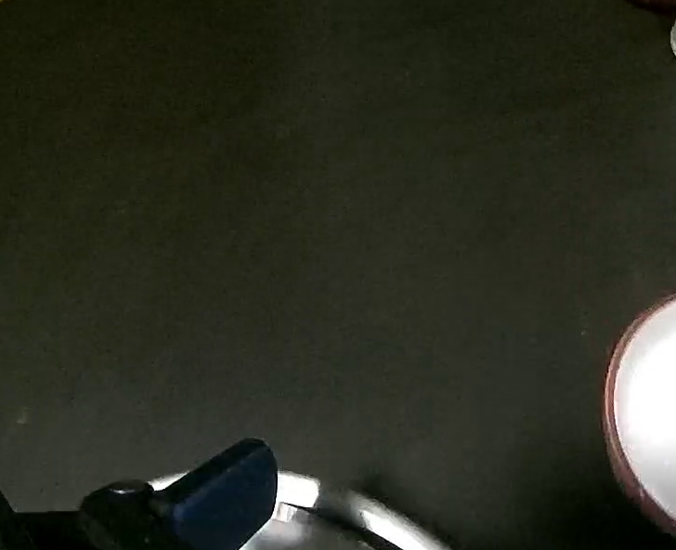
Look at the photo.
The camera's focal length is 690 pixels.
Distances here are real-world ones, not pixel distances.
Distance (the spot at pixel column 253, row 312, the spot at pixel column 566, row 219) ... 13.0 cm
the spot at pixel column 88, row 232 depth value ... 29.4 cm
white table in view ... no
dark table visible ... yes
